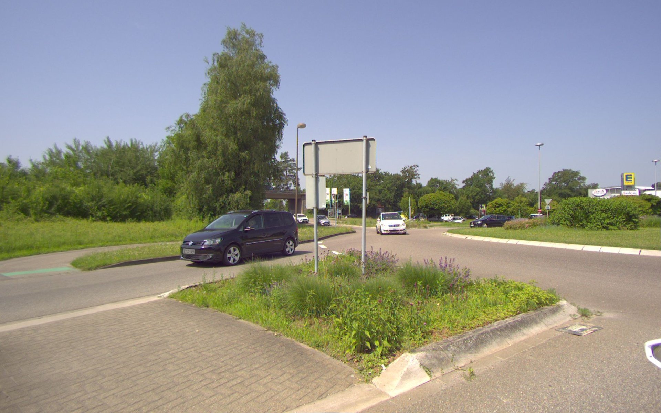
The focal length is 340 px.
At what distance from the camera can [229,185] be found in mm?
31728

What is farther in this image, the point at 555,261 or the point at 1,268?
the point at 1,268

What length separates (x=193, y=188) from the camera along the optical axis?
30.6 meters

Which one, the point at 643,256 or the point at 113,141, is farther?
the point at 113,141

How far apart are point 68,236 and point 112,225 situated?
532cm

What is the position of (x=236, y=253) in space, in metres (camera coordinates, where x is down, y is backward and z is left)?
(1.30, -10.35, 2.95)

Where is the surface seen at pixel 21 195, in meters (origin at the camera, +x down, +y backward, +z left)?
(-0.81, -21.07, 19.38)

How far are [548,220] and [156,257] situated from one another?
19766mm

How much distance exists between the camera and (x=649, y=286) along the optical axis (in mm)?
6325

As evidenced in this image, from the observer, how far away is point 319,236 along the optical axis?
20677 millimetres

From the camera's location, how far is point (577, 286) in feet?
21.2

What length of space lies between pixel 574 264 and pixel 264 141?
94.4ft

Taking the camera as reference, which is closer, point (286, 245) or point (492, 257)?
point (492, 257)

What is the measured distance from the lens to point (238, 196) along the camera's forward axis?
102 feet

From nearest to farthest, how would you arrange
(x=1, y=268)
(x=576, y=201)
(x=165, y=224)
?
(x=1, y=268) → (x=576, y=201) → (x=165, y=224)

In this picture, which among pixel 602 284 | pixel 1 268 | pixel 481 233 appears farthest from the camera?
pixel 481 233

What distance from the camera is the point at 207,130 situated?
3093 cm

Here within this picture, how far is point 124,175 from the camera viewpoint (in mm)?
61641

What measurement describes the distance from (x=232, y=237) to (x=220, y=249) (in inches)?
19.6

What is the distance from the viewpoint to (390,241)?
15399mm

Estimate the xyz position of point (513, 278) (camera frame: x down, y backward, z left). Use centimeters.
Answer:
(145, -734, -392)

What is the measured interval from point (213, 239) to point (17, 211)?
1886 centimetres

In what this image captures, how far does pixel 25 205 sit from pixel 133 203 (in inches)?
253
